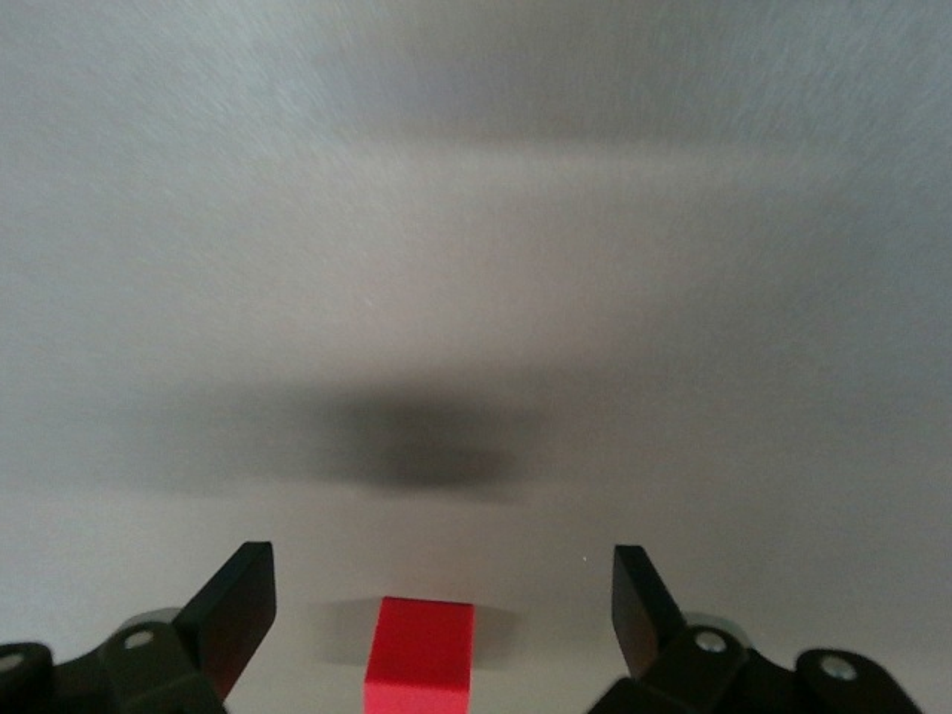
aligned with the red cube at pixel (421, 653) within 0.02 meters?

no

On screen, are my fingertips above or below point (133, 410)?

below

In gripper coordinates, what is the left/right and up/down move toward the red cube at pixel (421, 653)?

0.008 meters left and 0.031 meters down

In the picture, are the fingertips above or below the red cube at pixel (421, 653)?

above

